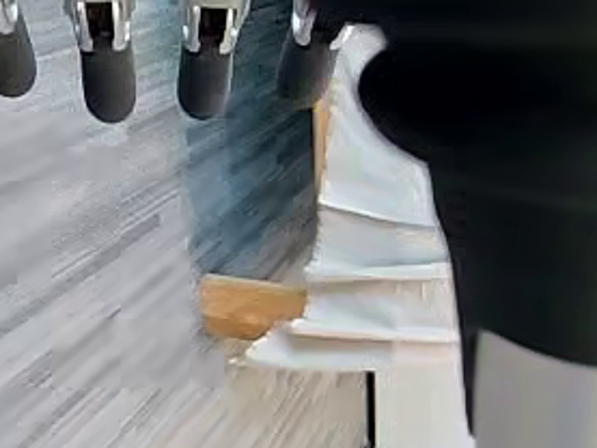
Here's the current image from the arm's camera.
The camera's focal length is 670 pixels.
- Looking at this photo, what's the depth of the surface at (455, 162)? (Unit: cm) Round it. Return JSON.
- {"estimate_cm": 7}
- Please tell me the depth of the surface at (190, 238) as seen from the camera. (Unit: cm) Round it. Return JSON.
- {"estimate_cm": 115}
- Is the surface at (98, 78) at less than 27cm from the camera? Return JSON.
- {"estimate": true}
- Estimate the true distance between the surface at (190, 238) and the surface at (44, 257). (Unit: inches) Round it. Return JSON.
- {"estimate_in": 13}
